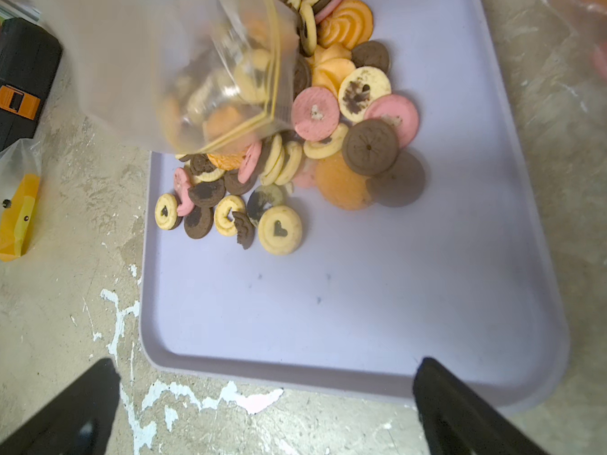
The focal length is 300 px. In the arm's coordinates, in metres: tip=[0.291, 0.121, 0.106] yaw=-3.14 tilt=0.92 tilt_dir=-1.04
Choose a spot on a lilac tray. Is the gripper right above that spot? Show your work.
Lilac tray: at (349, 299)
Where the gripper would land: (359, 345)
Error right in the image ≈ -0.004 m
Error up in the image ≈ 0.023 m
Image right, in the arm's axes = (cos(yaw), sin(yaw)) = (cos(-3.14), sin(-3.14)) = (-1.000, -0.002)
Image up, in the arm's axes = (-sin(yaw), cos(yaw)) = (0.002, -1.000)
Move = error right · image right + error up · image up = -0.004 · (-1.000, -0.002) + 0.023 · (0.002, -1.000) = (0.004, -0.023) m
New position = tip + move = (0.291, 0.121) + (0.004, -0.023) = (0.295, 0.098) m
Distance to move = √(0.004² + (-0.023)²) = 0.023 m
Lined up (within 0.02 m)? 0.023 ≥ 0.02, so no
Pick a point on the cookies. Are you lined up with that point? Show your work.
Cookies: at (316, 114)
Where the gripper would land: (359, 345)
Error right in the image ≈ -0.009 m
Error up in the image ≈ 0.126 m
Image right, in the arm's axes = (cos(yaw), sin(yaw)) = (cos(-3.14), sin(-3.14)) = (-1.000, -0.002)
Image up, in the arm's axes = (-sin(yaw), cos(yaw)) = (0.002, -1.000)
Move = error right · image right + error up · image up = -0.009 · (-1.000, -0.002) + 0.126 · (0.002, -1.000) = (0.009, -0.126) m
New position = tip + move = (0.291, 0.121) + (0.009, -0.126) = (0.300, -0.005) m
Distance to move = √(0.009² + (-0.126)²) = 0.126 m
Lined up (within 0.02 m)? 0.126 ≥ 0.02, so no
